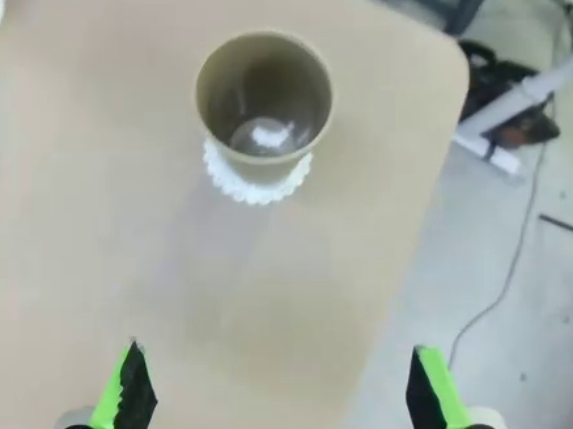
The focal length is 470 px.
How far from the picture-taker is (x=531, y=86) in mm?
935

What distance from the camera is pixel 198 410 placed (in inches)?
16.08

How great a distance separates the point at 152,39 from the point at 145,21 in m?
0.024

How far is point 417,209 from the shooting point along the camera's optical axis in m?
0.437

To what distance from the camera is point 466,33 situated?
1421 mm

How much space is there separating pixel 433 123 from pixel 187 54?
0.249 meters

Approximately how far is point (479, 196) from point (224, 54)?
1232 mm

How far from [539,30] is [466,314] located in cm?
102.9

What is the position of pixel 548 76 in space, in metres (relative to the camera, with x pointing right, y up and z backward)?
(0.543, 0.288, -0.852)

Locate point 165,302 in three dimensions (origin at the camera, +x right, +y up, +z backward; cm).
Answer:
(-11.0, -8.0, -41.5)

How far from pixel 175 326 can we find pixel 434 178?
0.280m

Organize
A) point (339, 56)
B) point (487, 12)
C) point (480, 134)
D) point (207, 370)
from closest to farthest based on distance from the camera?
point (207, 370) < point (339, 56) < point (480, 134) < point (487, 12)

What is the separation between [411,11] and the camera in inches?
55.57

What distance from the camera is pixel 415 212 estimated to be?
0.437m

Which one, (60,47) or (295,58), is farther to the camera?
(60,47)

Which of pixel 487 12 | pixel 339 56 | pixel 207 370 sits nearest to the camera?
pixel 207 370

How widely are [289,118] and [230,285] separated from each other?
159mm

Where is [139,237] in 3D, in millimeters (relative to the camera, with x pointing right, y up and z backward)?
(-134, -21, -419)

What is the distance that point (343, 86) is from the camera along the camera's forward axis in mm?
444

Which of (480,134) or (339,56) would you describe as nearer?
(339,56)

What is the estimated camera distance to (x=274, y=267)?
0.424 metres

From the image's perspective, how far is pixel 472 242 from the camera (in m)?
1.336
